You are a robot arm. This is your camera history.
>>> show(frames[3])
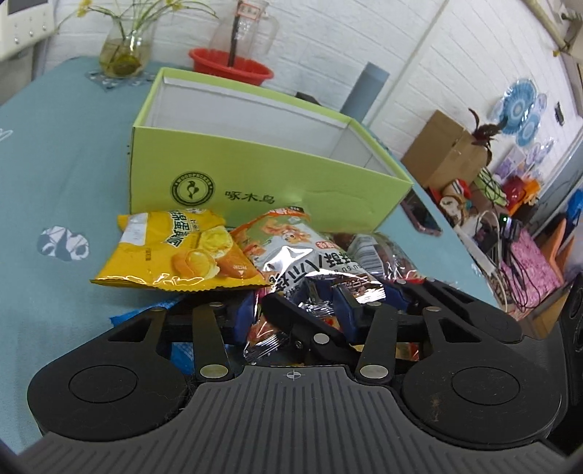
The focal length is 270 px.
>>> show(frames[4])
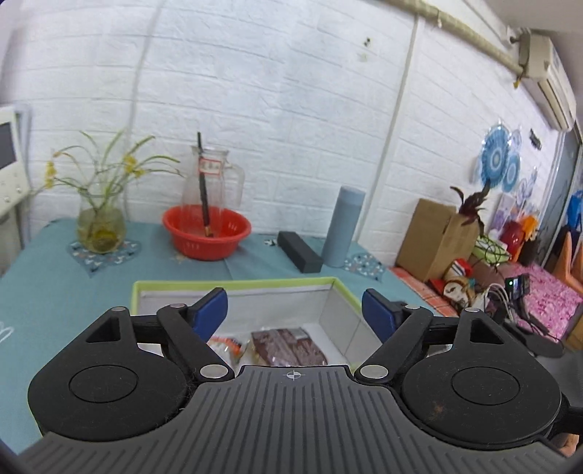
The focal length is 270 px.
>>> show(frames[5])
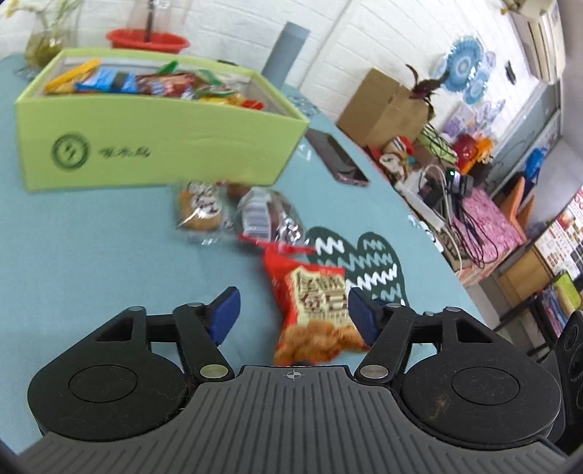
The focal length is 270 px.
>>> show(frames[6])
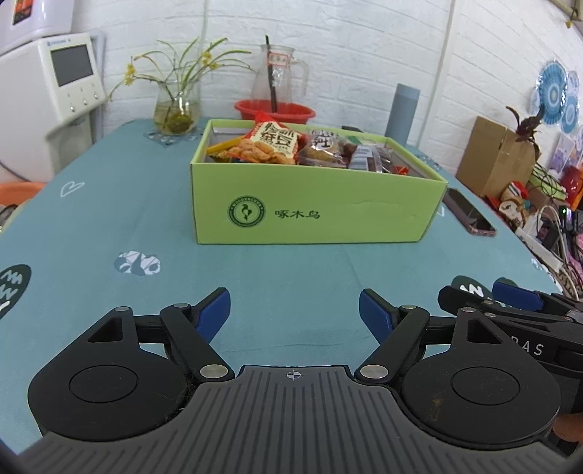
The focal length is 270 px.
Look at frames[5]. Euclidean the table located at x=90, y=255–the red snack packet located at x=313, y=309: 0.171 m.
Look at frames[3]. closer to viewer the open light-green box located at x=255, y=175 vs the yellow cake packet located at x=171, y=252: The yellow cake packet.
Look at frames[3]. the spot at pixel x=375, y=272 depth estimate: 0.239 m.
